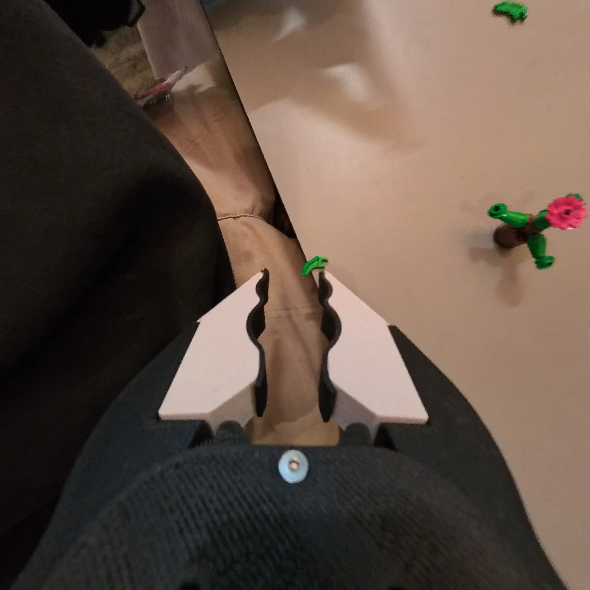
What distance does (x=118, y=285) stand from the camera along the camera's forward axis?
127 millimetres

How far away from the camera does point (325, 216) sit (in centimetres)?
16.4

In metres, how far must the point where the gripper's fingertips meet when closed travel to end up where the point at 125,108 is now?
0.125

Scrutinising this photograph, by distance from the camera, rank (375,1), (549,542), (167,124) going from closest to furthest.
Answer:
(549,542) < (375,1) < (167,124)

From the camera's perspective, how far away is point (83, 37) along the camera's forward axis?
164 mm

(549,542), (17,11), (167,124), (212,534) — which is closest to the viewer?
(212,534)

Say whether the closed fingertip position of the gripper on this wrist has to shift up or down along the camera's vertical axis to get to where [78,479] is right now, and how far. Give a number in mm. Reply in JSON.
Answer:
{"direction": "down", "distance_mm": 52}

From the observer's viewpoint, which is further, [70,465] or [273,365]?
[273,365]

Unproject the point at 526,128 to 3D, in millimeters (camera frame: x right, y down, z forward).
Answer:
(138, -99, 147)

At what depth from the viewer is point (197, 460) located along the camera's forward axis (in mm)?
50

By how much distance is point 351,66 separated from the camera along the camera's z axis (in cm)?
16.5

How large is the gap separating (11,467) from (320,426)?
0.577 feet

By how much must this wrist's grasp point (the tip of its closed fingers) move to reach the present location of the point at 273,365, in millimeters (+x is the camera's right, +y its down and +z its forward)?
(-17, 69, 41)

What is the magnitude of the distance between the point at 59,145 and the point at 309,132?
13.5 centimetres

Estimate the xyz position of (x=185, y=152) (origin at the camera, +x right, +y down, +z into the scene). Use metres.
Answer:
(-0.101, -0.133, 0.230)

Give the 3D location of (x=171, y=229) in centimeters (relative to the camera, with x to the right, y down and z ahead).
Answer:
(-7.3, -3.9, 14.7)

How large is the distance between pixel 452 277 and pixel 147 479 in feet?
0.553

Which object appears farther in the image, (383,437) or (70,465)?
(70,465)

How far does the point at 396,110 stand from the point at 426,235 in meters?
0.083

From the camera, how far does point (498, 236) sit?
144mm

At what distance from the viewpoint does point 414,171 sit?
0.513ft

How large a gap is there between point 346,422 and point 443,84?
0.204 meters

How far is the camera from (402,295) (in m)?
0.155

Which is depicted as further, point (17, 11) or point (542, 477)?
point (542, 477)

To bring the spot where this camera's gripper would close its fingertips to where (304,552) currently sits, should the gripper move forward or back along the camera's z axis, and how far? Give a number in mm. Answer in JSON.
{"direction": "back", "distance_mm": 113}

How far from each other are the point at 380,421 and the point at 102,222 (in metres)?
0.140

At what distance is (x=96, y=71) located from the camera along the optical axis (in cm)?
12.2
